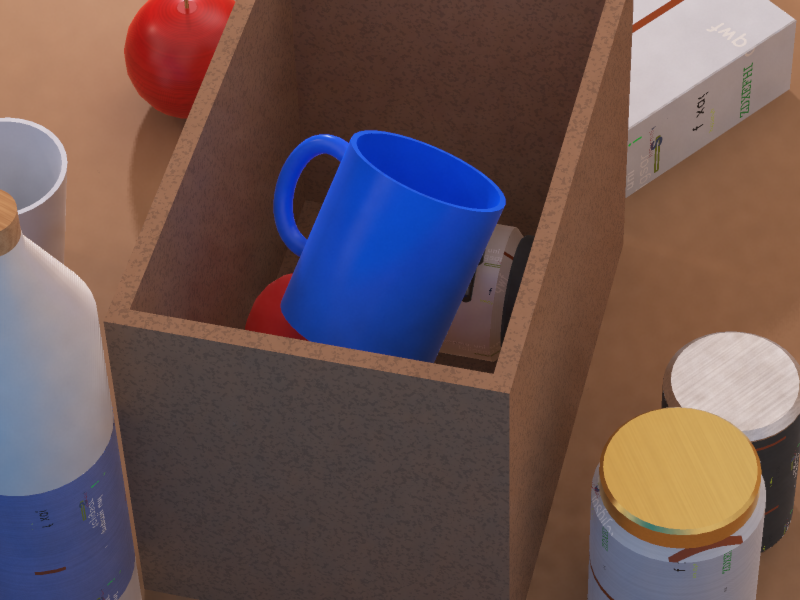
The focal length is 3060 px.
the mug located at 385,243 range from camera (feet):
4.9
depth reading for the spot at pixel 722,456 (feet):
5.0
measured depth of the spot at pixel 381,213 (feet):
4.9
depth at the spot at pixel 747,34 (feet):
6.0
